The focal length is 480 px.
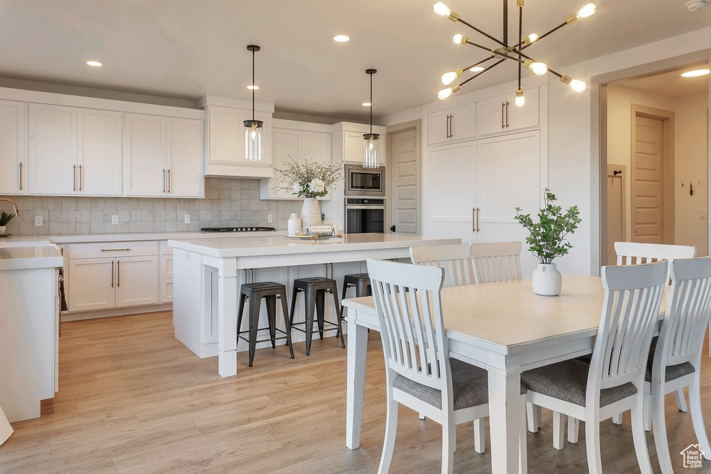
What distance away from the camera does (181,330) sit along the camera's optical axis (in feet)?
12.8

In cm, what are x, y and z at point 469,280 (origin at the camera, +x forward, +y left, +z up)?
(277, -67, -25)

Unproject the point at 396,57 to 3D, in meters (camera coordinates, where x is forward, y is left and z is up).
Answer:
(4.15, -0.36, 1.57)

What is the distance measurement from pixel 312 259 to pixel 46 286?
1.64 meters

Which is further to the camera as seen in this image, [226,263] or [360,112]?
[360,112]

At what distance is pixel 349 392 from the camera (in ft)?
7.00

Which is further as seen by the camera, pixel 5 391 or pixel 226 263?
pixel 226 263

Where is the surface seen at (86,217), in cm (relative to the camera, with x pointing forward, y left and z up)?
(524, 296, 21)

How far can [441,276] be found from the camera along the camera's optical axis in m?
1.53

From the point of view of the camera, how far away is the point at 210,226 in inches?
235

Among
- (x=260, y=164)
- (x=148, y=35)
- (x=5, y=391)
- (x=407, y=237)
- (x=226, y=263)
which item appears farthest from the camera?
(x=260, y=164)

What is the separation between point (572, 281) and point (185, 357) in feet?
8.87

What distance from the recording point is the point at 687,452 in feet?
6.91

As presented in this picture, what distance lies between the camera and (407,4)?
3.11 meters

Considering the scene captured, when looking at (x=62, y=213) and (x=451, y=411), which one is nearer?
(x=451, y=411)

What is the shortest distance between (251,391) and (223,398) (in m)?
0.17

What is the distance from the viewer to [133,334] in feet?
13.9

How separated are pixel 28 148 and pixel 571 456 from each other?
17.0 feet

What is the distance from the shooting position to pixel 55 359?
8.55 ft

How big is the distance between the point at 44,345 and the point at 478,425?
7.29 feet

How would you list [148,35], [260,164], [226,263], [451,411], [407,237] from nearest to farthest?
1. [451,411]
2. [226,263]
3. [148,35]
4. [407,237]
5. [260,164]

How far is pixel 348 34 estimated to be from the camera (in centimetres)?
361

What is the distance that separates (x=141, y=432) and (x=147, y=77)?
12.0ft
